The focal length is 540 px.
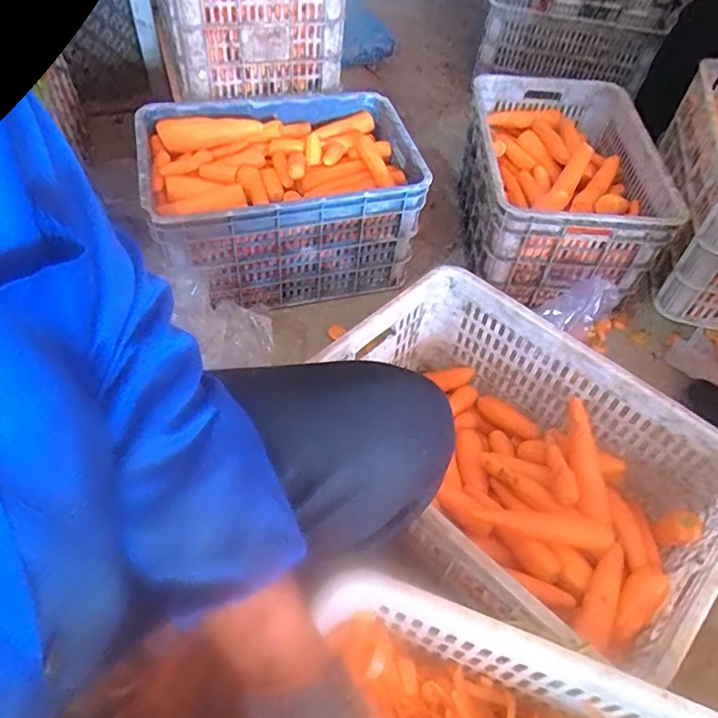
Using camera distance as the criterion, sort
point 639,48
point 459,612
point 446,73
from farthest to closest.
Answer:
1. point 446,73
2. point 639,48
3. point 459,612

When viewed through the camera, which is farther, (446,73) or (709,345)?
(446,73)

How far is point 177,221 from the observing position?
0.951 metres

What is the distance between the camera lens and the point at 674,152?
137.5 centimetres

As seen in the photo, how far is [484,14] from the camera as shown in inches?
73.93

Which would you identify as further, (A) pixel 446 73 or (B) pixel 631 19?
(A) pixel 446 73

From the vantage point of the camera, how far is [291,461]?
42.0cm

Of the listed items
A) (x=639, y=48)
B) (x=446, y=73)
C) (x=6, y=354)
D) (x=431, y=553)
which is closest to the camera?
(x=6, y=354)

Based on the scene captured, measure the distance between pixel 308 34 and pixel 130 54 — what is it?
2.392ft

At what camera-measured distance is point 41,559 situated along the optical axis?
238 mm

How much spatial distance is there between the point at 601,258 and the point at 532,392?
1.281 ft

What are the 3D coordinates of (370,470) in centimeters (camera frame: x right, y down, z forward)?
(0.9, 8.8, 42.8)

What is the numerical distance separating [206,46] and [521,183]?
71.0 centimetres

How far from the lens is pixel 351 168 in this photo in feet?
3.675

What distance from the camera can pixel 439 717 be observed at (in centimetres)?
57.4

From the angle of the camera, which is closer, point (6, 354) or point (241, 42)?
point (6, 354)

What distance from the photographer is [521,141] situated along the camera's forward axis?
4.364ft

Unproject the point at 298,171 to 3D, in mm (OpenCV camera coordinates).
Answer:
(-123, -379, 1095)

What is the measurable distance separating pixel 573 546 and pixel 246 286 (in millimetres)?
749

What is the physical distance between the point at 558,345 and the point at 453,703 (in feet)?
1.594

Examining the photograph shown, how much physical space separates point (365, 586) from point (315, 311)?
72.0 centimetres

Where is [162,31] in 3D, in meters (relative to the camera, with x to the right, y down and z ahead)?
(-0.492, -0.817, 1.354)

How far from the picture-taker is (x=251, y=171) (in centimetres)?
107.7
